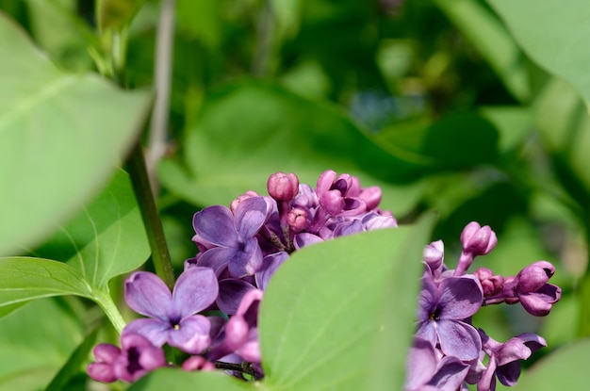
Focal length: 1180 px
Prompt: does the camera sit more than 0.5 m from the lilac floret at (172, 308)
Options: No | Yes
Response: No

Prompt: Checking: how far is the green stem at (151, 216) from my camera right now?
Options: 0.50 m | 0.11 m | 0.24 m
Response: 0.24 m

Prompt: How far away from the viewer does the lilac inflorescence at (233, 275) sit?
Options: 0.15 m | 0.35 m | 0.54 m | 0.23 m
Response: 0.23 m

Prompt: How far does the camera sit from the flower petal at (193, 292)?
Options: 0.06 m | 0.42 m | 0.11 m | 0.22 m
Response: 0.22 m

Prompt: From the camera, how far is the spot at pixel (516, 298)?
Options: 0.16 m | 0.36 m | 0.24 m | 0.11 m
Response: 0.24 m

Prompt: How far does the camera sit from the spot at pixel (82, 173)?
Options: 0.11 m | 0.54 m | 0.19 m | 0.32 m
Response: 0.19 m

